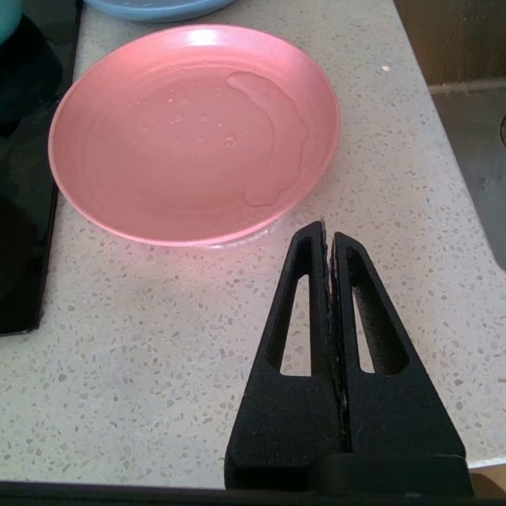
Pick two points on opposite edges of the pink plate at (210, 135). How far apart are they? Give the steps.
Physical span ≈ 18.9 cm
Endpoints: (48, 135), (339, 135)
Apparent span = 339 − 48 = 291 px
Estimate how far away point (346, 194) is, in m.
0.327
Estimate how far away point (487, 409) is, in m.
0.261
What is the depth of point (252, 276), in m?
0.305
